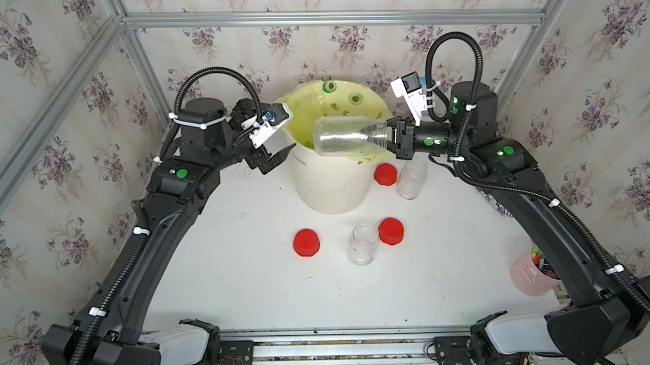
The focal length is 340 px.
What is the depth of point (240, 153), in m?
0.594
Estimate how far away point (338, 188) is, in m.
0.860
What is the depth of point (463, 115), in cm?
51.9
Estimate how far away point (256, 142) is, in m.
0.612
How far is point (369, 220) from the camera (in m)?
0.962
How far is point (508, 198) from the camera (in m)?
0.491
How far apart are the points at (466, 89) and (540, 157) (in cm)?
69.6
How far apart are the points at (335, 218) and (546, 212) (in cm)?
59.1
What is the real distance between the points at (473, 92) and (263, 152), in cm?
36.0
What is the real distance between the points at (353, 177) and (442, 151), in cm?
30.1
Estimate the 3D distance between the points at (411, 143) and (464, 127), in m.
0.090
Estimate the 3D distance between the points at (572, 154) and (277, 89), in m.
0.884
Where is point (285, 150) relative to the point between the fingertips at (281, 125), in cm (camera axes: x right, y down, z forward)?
1.6, 5.1, -5.6
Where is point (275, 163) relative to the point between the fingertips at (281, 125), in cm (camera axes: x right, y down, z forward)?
-0.2, 7.5, -6.5
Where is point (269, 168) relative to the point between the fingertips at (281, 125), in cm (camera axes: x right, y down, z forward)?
-1.7, 8.5, -5.1
